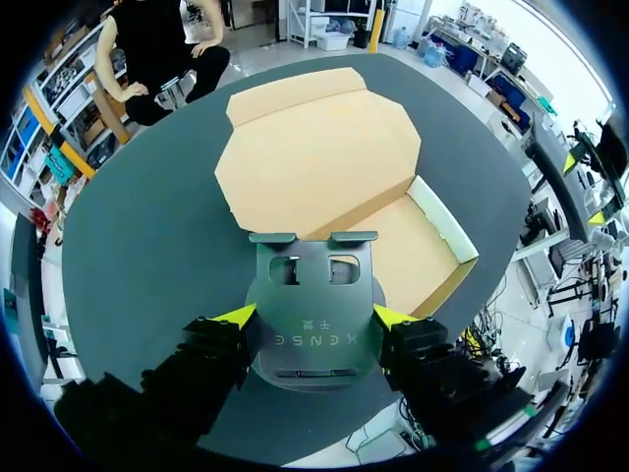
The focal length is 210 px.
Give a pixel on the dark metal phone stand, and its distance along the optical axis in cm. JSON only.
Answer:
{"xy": [313, 280], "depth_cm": 9.3}

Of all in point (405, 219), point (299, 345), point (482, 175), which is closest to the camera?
point (299, 345)

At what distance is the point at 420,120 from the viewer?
1.174ft

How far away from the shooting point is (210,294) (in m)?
0.22

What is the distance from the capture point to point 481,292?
9.10 inches

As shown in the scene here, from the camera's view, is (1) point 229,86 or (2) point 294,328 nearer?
(2) point 294,328

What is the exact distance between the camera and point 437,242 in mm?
255

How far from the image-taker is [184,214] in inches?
10.06

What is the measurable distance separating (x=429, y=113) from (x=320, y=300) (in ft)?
1.62

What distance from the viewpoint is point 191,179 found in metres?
0.28

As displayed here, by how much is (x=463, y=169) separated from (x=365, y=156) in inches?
9.80

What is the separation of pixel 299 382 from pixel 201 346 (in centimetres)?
5.3

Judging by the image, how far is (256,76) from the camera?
1.318 ft

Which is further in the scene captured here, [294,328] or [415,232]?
[415,232]

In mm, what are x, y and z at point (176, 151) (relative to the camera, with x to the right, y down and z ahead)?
(-259, -146, 301)

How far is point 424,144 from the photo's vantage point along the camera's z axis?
0.33 m

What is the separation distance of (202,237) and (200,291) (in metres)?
0.07

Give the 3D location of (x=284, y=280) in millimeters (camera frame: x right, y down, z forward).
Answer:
(-15, 24, 98)
